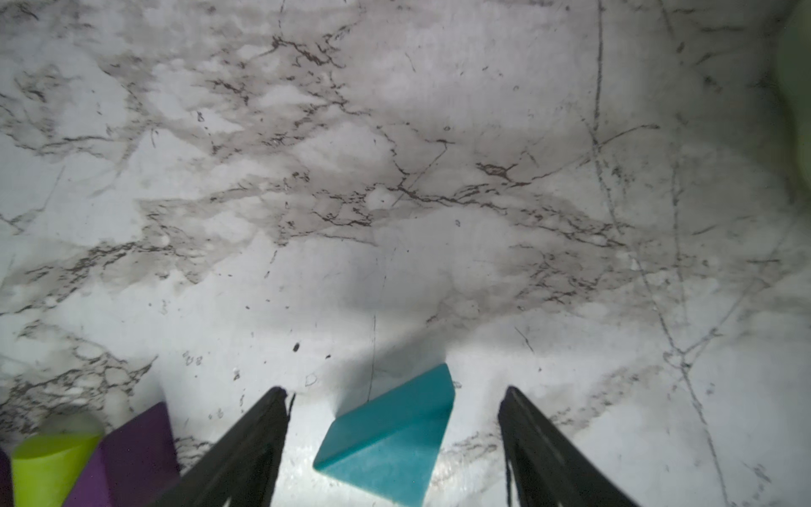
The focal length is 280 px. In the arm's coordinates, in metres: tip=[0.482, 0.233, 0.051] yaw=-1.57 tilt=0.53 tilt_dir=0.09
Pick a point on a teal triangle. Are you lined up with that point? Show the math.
Teal triangle: pixel (378, 451)
Where the gripper would land: (403, 372)
Offset right in the picture ≈ -0.008 m
Offset up in the picture ≈ -0.018 m
Picture right, in the arm's axes = (cos(yaw), sin(yaw)) = (cos(-1.57), sin(-1.57)) = (0.001, -1.000)
Picture up, in the arm's axes = (-sin(yaw), cos(yaw)) = (1.000, 0.001)
Move = offset right * picture right + offset up * picture up = -0.008 * (0.001, -1.000) + (-0.018) * (1.000, 0.001) = (-0.018, 0.008) m
New position = tip + move = (0.482, 0.233) + (-0.018, 0.008) = (0.464, 0.241) m
Length of the move = sqrt((-0.018)^2 + 0.008^2) = 0.01970 m
Lined up (within 0.02 m)? 0.01970 < 0.02, so yes
